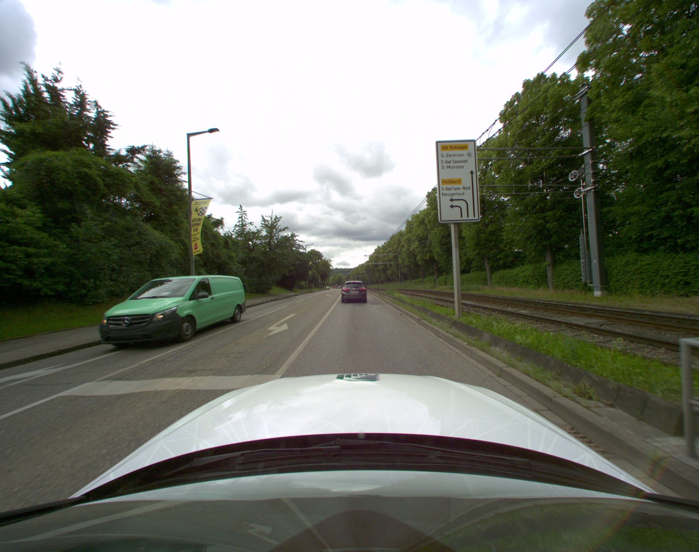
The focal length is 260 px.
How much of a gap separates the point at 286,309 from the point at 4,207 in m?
10.5

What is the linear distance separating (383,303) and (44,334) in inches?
588

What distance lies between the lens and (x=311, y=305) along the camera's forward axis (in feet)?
53.0

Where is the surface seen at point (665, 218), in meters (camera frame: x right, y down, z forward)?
(13.45, -2.41, 11.33)

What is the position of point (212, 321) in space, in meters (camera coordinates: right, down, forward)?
(-4.55, 1.50, 8.40)

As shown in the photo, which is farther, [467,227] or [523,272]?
[467,227]

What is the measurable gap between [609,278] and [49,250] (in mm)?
25556

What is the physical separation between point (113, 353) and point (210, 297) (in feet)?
8.92

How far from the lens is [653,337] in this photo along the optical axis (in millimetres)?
5624

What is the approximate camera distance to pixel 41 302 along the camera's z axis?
9.95m

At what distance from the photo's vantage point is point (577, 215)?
643 inches

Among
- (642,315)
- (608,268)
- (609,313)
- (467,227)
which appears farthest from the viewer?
(467,227)

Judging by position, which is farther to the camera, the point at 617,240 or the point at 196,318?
the point at 617,240

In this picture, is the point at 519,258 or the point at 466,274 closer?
the point at 519,258

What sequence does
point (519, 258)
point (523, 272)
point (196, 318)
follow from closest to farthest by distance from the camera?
point (196, 318)
point (523, 272)
point (519, 258)

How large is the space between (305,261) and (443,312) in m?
40.0

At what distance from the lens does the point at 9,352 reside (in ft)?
20.4

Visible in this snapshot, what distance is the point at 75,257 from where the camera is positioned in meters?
12.1

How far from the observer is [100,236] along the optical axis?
12781 mm

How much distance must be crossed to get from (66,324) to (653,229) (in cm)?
2396

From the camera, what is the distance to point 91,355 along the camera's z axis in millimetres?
6153

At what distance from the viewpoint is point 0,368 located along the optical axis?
17.4 ft

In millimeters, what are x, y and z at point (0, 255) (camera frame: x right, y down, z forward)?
(-10743, -555, 7948)
